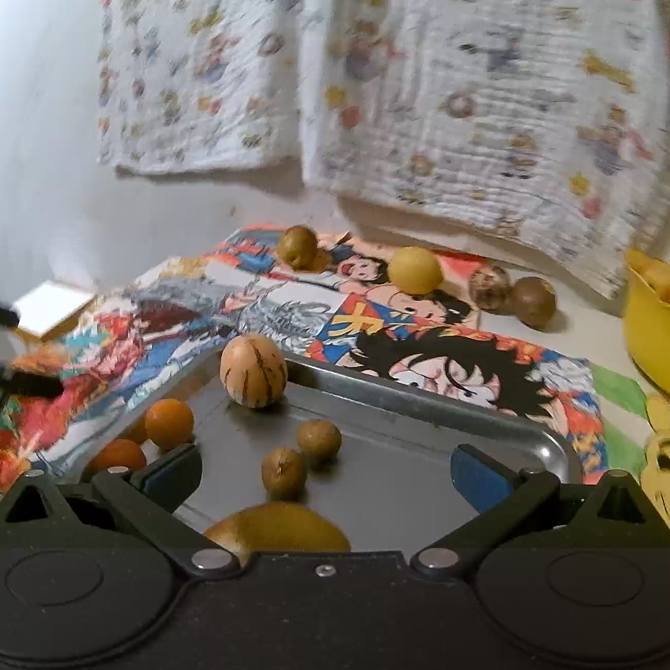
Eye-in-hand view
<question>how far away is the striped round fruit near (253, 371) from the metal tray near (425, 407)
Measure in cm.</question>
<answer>I get 12.5 cm.</answer>
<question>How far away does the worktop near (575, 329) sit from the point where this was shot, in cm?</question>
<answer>Maybe 38.4 cm.</answer>
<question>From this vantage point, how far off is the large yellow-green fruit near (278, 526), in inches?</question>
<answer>Estimated at 5.8 in.</answer>
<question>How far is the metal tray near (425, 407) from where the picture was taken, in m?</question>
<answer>Roughly 0.273 m from the viewpoint.</answer>
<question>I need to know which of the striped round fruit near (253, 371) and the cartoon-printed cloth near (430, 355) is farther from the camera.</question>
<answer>Farther: the cartoon-printed cloth</answer>
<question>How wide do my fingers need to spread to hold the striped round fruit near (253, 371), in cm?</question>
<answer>Probably around 4.8 cm.</answer>
